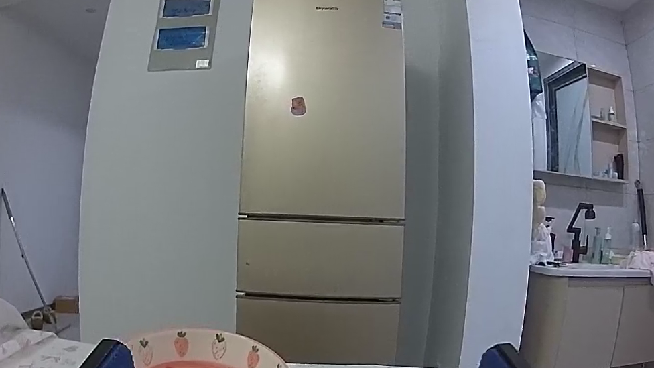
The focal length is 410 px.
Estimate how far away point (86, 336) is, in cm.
181.5
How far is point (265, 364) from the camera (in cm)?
27.4
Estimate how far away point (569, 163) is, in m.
1.690
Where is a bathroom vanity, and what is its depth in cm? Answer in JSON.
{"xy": [590, 316], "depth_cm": 127.0}
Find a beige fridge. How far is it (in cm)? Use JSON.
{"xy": [321, 220], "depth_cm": 126.1}
